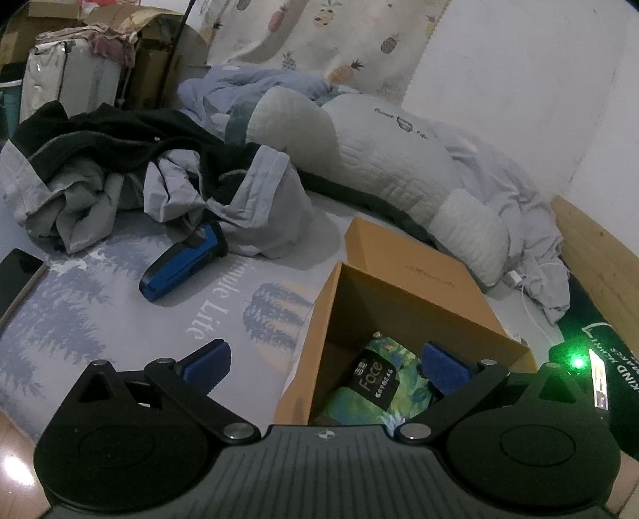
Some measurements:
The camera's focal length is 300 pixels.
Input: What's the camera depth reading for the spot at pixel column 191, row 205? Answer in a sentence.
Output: The camera sees the spot at pixel column 191, row 205 at a depth of 37.6 cm.
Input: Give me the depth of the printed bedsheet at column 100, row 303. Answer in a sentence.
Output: The camera depth at the printed bedsheet at column 100, row 303 is 26.3 cm.
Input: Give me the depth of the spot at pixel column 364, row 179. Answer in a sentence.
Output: Relative to the camera, the spot at pixel column 364, row 179 sits at a depth of 69.4 cm.
